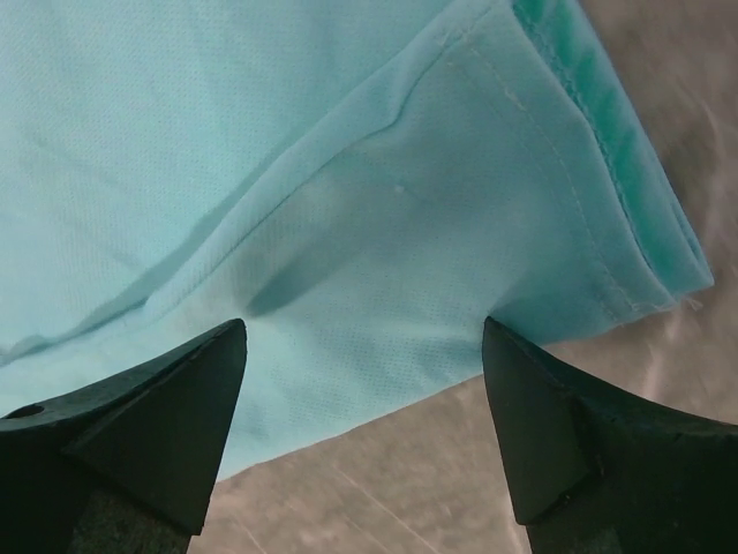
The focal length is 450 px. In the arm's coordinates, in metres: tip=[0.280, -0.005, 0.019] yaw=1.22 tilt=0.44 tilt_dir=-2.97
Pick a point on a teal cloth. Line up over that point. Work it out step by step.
Teal cloth: pixel (360, 178)
Where the gripper would land: (368, 319)
Gap right in the image ≈ -0.002 m
Gap up in the image ≈ 0.048 m
Image right, in the arm's axes = (cos(yaw), sin(yaw)) = (cos(1.22), sin(1.22)) = (0.344, 0.939)
Image up, in the arm's axes = (-sin(yaw), cos(yaw)) = (-0.939, 0.344)
Move = gap right × image right + gap up × image up = -0.002 × (0.344, 0.939) + 0.048 × (-0.939, 0.344) = (-0.046, 0.015) m
New position = tip + move = (0.280, -0.005) + (-0.046, 0.015) = (0.234, 0.010) m
Distance to move = √((-0.046)² + 0.015²) = 0.048 m
Lined up to begin with (within 0.02 m)? 0.048 ≥ 0.02, so no
